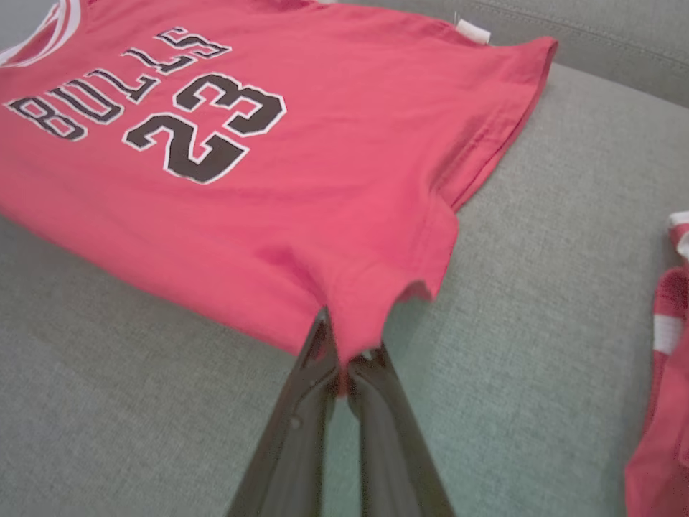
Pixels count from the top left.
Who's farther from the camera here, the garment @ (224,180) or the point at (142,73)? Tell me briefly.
the point at (142,73)
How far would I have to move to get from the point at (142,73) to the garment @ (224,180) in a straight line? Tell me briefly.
The distance is about 0.132 m.
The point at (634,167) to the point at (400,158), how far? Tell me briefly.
Roughly 0.149 m.
